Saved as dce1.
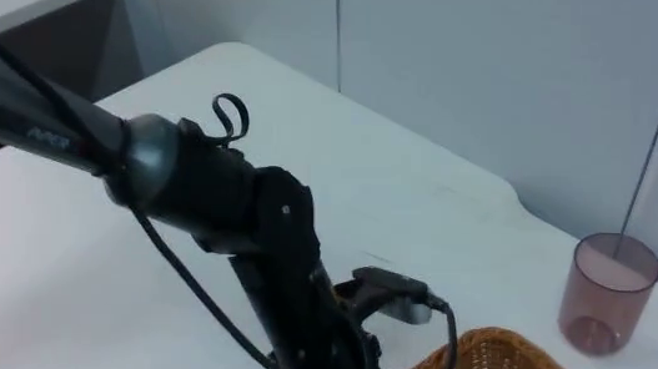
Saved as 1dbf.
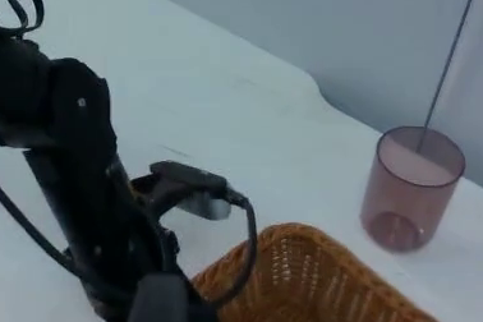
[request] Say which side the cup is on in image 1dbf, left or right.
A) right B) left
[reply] A) right
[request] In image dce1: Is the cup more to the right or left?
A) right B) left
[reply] A) right
